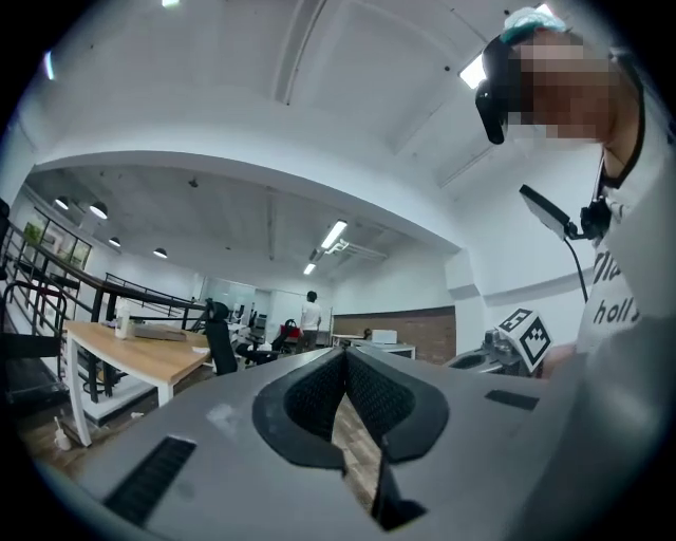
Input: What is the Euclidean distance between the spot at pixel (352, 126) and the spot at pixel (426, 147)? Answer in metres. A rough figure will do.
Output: 1.05 m
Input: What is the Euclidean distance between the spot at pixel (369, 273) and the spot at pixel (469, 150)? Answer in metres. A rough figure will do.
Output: 3.58 m
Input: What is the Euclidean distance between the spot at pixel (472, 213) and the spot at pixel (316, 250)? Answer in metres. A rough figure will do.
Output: 3.40 m
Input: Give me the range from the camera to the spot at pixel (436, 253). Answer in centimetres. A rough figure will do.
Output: 256 cm
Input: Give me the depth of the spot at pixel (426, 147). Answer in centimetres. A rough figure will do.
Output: 175 cm
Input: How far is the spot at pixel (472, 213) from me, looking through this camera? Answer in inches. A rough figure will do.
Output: 74 in
